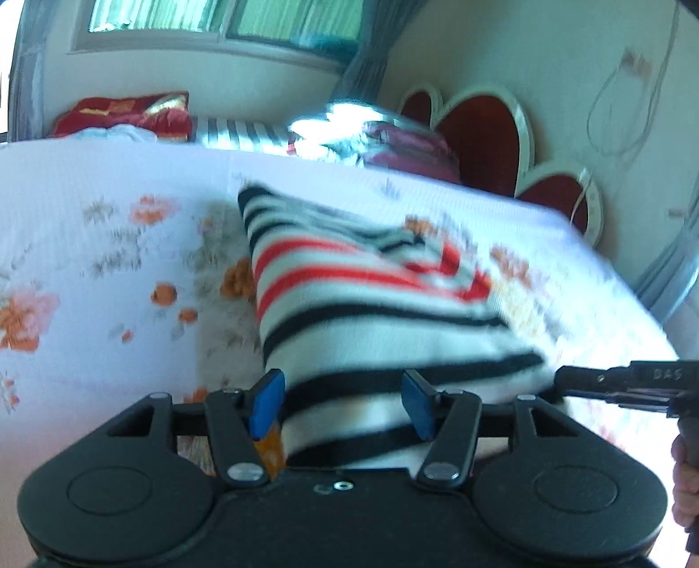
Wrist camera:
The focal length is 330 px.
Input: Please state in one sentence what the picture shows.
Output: The picture shows a gripper positioned in front of a striped garment laid out on a bed with a floral sheet.
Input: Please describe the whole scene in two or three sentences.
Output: A striped garment in white, black and red lies on a bed covered with a pale floral sheet. A black gripper with two blue-tipped fingers is in the foreground, and part of a hand holding a black object is visible at the right edge. In the background are a red and white headboard, a red pillow, a stack of folded items and a window with curtains.
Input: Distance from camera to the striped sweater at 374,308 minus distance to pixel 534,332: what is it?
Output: Around -6.5 inches
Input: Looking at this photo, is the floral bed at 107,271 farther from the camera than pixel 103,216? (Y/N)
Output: N
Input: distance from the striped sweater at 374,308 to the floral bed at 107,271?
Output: Around 8.5 inches
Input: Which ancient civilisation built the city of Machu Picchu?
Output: The Inca civilisation
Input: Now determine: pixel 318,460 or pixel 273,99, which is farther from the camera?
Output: Pixel 273,99
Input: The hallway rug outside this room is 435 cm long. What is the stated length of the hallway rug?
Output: The hallway rug is stated to be 435 cm long.
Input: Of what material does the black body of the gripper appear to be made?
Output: Hard plastic
